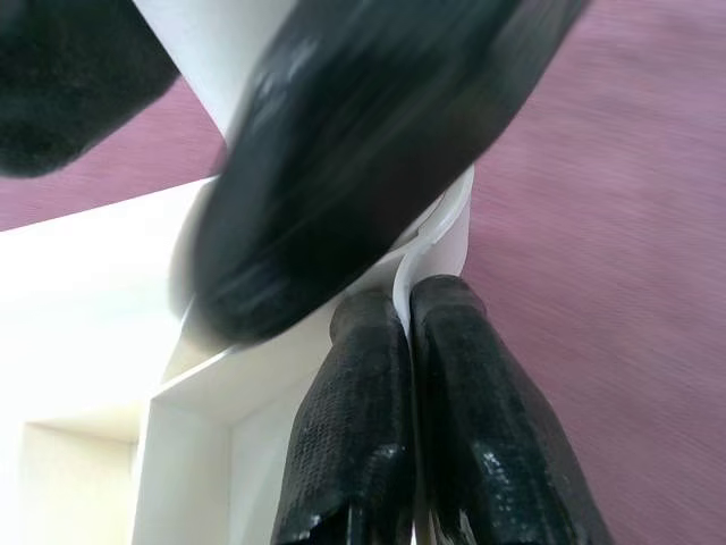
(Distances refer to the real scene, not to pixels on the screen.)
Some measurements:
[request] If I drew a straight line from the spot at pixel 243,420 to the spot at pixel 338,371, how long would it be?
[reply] ~4.4 inches
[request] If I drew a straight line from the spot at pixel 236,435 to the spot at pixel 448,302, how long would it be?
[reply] ~4.4 inches
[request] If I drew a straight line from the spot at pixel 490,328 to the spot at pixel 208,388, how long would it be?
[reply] ~3.8 inches
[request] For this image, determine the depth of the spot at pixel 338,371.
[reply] ~2.5 inches
